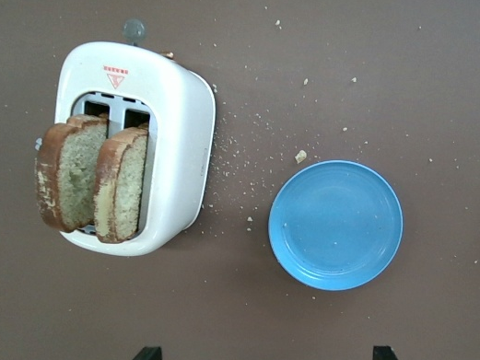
Q: Starting at the middle of the photo, does the path to the slice located at column 68, row 153 head away from or towards the right border?
A: away from
B: towards
A: A
Q: Is the blue plate located at column 336, row 215 neither left of the centre nor in the exact middle of the photo?
A: yes
B: no
A: A
